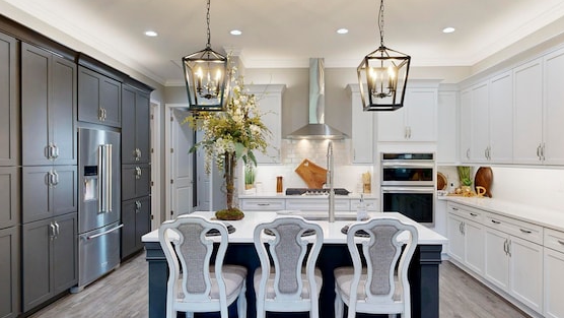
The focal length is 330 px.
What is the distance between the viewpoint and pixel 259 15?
3.73 m

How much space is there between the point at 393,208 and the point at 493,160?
1.41m

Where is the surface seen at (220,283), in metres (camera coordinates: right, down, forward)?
(-0.39, 0.79, 2.11)

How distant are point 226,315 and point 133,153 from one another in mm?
3335

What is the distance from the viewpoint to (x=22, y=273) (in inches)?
117

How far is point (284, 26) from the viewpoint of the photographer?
4044mm

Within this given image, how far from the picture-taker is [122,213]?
4.45 m

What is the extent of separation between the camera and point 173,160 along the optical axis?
6716mm

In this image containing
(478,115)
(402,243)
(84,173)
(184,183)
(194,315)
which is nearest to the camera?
(402,243)

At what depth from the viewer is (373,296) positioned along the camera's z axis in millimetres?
2080

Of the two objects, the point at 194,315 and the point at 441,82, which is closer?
the point at 194,315

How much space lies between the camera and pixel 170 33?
425cm

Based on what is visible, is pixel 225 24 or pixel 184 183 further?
pixel 184 183

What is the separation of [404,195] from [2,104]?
15.0 ft

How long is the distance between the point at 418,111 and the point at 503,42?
4.45 ft

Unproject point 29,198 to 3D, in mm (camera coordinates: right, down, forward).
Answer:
(-2264, 357, 3055)

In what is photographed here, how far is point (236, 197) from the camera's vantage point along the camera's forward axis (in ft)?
16.4

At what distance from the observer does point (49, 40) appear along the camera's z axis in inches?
128

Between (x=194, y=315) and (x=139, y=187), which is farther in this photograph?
(x=139, y=187)

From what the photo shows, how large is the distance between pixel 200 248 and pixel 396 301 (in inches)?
50.7

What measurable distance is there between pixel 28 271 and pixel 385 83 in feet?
11.2

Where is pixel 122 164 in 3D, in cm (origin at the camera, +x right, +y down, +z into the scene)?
(-211, 7, 445)

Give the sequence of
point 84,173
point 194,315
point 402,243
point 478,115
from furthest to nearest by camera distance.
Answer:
point 478,115, point 84,173, point 194,315, point 402,243
